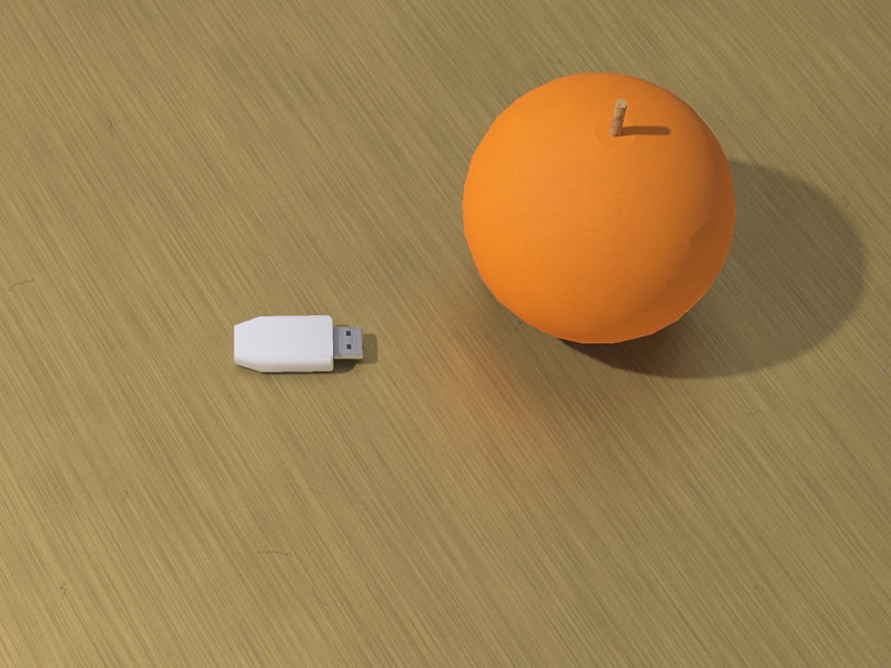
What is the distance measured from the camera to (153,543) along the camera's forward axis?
0.439 metres

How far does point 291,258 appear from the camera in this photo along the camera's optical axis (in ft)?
1.575

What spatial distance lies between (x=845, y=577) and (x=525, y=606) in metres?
0.072

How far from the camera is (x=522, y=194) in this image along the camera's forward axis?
43.3cm

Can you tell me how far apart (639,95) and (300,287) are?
9.4 cm

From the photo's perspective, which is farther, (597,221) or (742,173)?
(742,173)

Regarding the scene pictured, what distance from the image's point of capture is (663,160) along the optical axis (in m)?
0.432

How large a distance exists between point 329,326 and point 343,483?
0.126 feet

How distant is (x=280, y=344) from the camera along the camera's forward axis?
46.0cm

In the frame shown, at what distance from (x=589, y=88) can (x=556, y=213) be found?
0.107 feet

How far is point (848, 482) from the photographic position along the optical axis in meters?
0.457

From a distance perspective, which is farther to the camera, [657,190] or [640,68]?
[640,68]

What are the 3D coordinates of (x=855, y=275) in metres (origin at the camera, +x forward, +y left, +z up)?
(0.487, -0.100, 0.014)

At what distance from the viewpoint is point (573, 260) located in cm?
43.1

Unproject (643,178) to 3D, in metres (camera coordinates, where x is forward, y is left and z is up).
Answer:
(0.429, -0.043, 0.033)

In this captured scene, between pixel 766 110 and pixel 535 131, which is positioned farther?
pixel 766 110

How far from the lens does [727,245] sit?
1.470 feet
